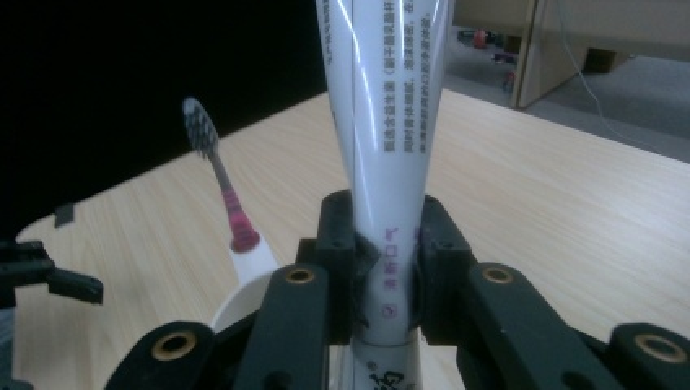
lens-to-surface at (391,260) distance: 3 inches
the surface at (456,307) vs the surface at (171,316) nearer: the surface at (456,307)
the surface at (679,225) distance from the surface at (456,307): 13 inches
